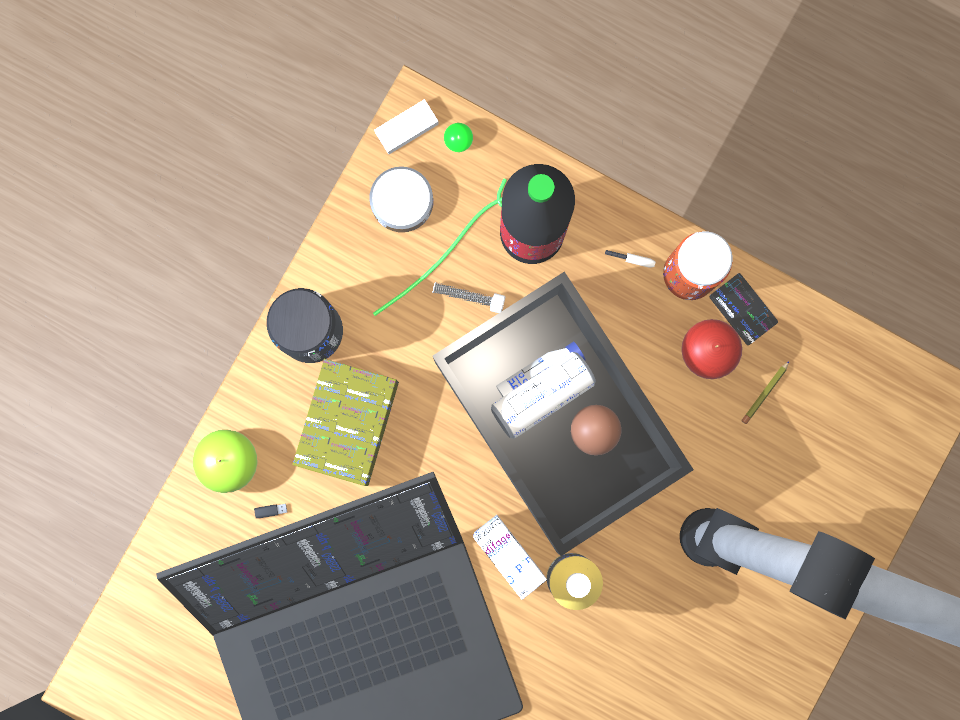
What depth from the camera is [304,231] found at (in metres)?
2.807

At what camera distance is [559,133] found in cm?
282.2

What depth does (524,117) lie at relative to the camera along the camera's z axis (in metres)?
2.825

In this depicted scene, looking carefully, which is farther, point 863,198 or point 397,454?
point 863,198

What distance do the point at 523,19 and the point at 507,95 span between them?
0.151 metres

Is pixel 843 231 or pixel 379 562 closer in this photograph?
pixel 379 562

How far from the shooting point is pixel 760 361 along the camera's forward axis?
200.5 cm

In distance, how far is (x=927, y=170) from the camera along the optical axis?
110.83 inches

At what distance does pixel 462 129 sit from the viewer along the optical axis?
1.993 meters

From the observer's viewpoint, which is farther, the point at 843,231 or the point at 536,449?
the point at 843,231

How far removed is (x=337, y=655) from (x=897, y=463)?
790mm

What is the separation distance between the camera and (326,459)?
193.5 cm

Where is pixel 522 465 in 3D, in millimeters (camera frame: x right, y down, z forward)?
(57, 141, 1992)

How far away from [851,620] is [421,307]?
71.0cm

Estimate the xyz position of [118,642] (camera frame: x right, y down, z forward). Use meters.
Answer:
(-0.481, 0.376, 1.976)

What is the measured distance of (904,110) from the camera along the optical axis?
282.5 centimetres

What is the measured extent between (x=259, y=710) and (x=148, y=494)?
899mm
